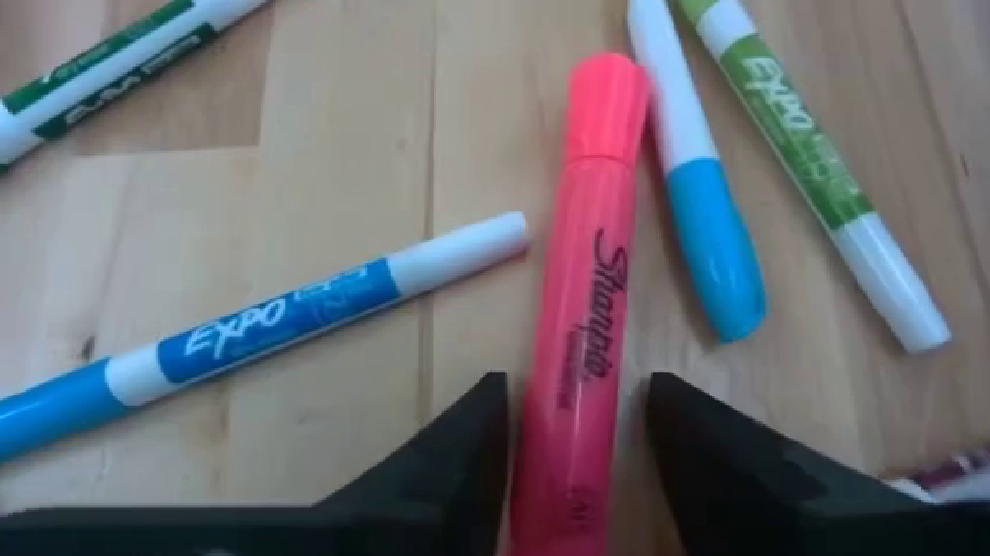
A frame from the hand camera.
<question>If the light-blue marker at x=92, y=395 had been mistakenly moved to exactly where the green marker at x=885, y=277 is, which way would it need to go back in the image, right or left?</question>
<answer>Left.</answer>
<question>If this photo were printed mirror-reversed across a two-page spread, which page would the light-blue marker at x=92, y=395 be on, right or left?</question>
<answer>Right.</answer>
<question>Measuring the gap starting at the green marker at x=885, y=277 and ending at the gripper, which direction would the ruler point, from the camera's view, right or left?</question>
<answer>Left.</answer>
